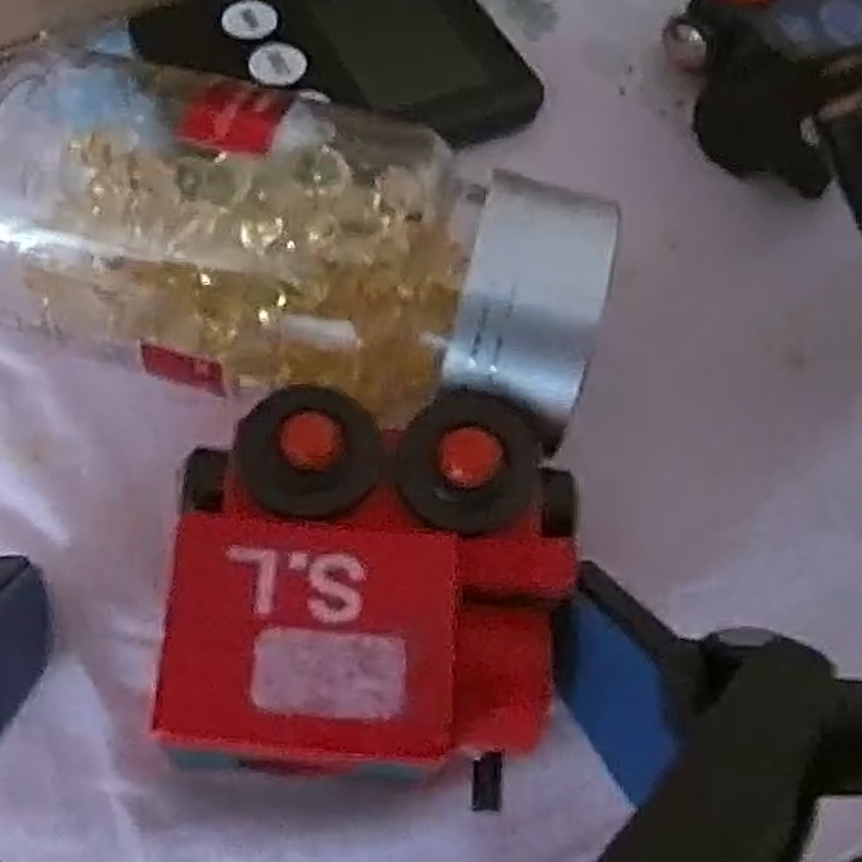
<question>is the red toy block car over 4.3 inches wide
Yes or no?</question>
<answer>no</answer>
<question>I'd like the distance from the camera to the red toy block car.</question>
<answer>5.1 inches</answer>
